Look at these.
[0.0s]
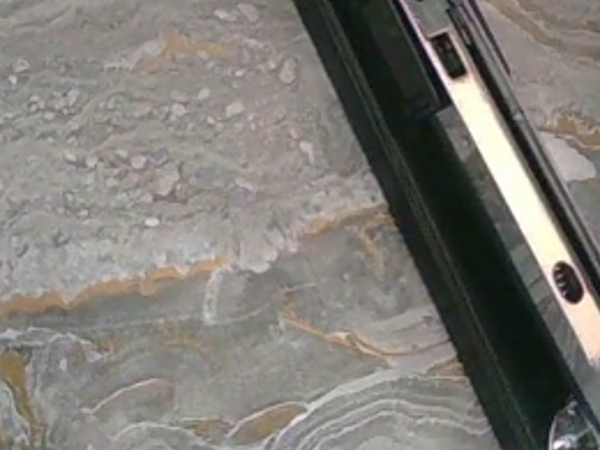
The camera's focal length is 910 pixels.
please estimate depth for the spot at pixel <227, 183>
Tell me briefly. 20.6 cm from the camera.
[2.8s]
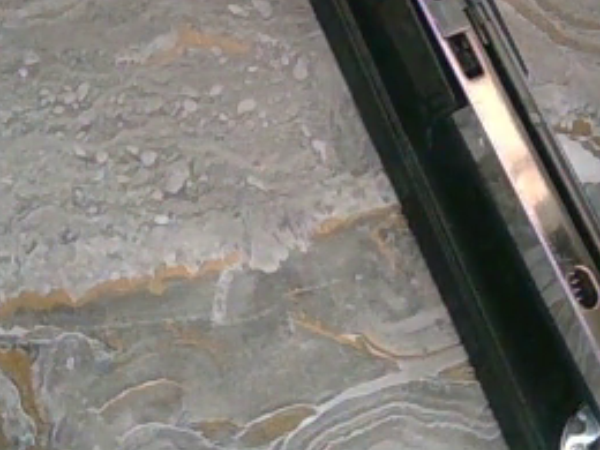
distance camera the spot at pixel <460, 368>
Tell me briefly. 21.1 cm, roughly.
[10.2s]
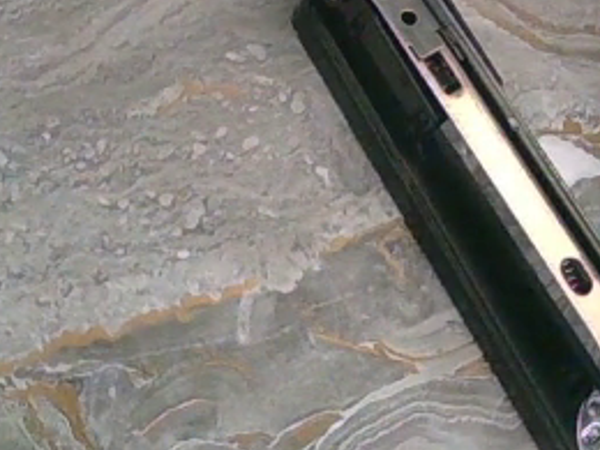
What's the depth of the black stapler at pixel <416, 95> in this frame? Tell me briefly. Around 20.6 cm.
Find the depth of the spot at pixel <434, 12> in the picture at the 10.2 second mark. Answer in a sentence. Its depth is about 21.0 cm.
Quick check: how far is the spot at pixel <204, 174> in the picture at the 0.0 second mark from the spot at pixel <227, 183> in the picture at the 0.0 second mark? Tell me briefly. Roughly 0.6 cm in a straight line.
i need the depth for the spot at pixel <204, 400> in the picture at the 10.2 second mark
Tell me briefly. 21.3 cm from the camera.
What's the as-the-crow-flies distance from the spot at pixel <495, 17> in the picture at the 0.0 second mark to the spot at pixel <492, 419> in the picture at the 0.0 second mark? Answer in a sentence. I'd say 10.0 cm.
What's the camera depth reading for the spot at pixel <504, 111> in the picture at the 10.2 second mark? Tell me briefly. 20.8 cm from the camera.
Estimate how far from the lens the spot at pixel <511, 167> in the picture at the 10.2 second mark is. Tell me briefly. Close to 20.5 cm.
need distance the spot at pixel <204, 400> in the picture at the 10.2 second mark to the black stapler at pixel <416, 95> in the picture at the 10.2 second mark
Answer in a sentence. They're about 8.4 cm apart.
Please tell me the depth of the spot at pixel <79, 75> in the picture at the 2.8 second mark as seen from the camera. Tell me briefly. 19.6 cm, roughly.
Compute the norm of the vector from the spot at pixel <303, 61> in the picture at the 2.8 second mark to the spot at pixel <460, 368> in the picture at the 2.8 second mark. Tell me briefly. approx 7.9 cm
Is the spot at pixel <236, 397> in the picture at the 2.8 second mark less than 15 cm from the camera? no
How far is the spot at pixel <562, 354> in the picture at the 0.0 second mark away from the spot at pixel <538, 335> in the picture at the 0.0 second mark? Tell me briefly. Roughly 1.1 cm in a straight line.
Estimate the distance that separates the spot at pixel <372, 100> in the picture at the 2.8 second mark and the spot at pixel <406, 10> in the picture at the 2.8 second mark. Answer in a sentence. They're about 2.6 cm apart.
